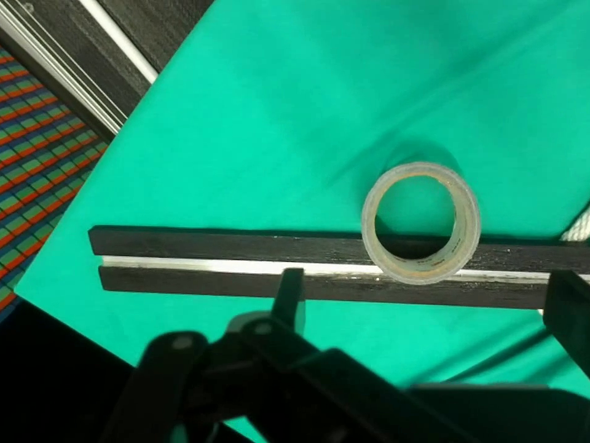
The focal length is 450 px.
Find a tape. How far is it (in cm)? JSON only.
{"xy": [423, 271], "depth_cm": 36.9}
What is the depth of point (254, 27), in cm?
35.6
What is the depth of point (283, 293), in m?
0.136
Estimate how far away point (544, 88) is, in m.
0.365
